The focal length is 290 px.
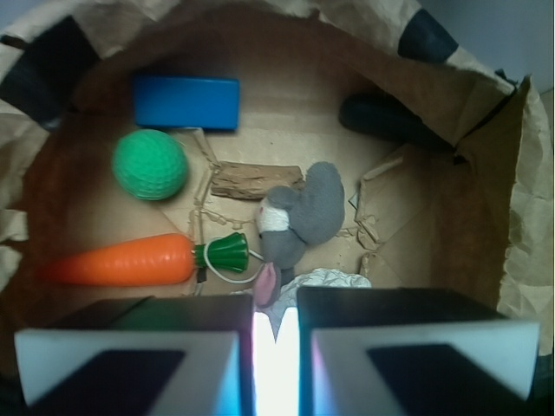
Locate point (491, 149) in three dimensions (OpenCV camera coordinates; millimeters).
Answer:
(92, -25, 109)

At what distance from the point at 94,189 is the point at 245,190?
10.0cm

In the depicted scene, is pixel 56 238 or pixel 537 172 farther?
pixel 56 238

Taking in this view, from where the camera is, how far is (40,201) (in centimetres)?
17.1

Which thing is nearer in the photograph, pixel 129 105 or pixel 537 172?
pixel 537 172

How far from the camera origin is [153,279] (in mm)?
164

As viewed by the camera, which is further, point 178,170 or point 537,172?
point 178,170

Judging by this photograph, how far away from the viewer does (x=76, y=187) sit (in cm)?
18.1

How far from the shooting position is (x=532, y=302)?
0.304 ft

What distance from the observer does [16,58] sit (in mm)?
85

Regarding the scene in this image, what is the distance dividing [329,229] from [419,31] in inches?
3.74

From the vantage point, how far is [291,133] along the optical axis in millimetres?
192

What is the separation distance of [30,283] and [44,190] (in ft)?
0.194

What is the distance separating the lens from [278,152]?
191 mm

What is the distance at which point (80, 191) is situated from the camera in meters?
0.181

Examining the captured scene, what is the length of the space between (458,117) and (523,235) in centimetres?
5.5

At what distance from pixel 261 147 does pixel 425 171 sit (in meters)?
0.112

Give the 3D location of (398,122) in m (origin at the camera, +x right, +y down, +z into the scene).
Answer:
(0.082, -0.054, 0.170)

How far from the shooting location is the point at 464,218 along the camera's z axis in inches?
6.93

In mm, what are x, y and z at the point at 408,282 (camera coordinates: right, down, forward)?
(99, 48, 192)

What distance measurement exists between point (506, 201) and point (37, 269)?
0.791 feet
